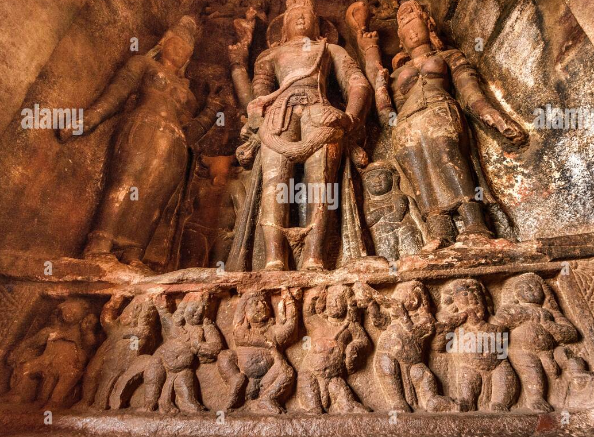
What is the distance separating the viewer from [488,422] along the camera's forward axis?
217cm

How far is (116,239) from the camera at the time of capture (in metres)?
3.70

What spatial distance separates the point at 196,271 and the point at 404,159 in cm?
250

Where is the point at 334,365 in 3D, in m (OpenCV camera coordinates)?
(0.26, 1.02, 2.49)

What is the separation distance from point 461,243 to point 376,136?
6.76ft

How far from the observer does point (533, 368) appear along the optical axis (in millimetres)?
2400

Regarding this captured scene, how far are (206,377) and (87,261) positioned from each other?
1527mm

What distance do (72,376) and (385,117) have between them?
13.2 feet

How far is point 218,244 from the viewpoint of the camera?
13.6 feet

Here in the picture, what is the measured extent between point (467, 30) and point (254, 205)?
3960 mm

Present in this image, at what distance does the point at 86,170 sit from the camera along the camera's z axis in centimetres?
391

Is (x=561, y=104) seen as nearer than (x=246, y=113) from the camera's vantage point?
Yes

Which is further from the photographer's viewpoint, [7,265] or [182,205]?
[182,205]

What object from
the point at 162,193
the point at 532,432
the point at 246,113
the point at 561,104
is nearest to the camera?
the point at 532,432

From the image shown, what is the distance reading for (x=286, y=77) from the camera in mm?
4458

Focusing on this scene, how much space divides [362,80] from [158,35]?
12.0 ft

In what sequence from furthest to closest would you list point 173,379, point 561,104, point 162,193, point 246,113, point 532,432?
1. point 246,113
2. point 162,193
3. point 561,104
4. point 173,379
5. point 532,432

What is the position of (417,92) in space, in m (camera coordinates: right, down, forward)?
(1.42, -1.48, 4.21)

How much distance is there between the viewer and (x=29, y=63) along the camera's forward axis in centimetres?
344

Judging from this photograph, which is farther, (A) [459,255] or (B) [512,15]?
(B) [512,15]

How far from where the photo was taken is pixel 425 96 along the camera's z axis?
4062 mm

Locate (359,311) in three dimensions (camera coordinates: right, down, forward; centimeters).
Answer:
(48, 71, 272)

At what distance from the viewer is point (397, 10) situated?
18.9 feet
